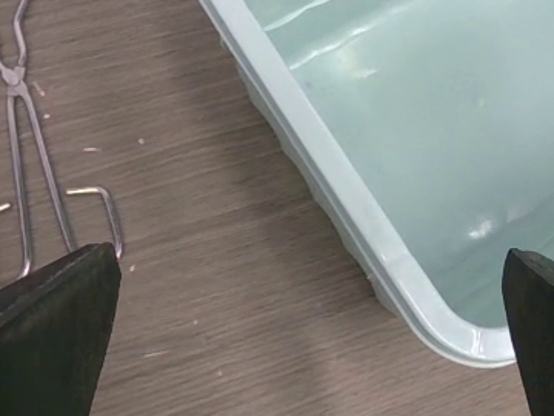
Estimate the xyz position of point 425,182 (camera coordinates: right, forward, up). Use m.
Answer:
(0.088, 0.386, 0.015)

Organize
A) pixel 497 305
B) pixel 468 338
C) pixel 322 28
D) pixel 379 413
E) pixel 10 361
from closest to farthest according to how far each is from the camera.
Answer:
pixel 10 361 < pixel 468 338 < pixel 497 305 < pixel 379 413 < pixel 322 28

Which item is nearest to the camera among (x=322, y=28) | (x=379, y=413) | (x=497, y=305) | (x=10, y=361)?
(x=10, y=361)

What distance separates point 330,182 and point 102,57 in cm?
21.7

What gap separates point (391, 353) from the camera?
14.52 inches

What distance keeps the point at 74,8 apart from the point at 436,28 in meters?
0.22

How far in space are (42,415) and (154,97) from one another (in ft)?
0.98

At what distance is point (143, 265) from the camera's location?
37.2cm

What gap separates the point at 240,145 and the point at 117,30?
0.340 feet

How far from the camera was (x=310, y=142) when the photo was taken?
9.46 inches

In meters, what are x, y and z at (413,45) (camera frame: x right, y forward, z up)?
(0.085, 0.406, 0.101)

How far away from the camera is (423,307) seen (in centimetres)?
22.7

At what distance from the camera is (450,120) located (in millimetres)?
396

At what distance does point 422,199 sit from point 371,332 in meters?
0.08

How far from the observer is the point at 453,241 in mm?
380

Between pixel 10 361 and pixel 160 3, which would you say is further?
pixel 160 3

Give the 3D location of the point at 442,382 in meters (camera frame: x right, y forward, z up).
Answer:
(0.092, 0.367, -0.097)

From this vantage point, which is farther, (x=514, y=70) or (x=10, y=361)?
(x=514, y=70)

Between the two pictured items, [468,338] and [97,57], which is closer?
[468,338]

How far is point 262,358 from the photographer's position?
0.36 metres

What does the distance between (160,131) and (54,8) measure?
4.00 inches

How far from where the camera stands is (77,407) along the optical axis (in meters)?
0.13

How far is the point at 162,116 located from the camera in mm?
391
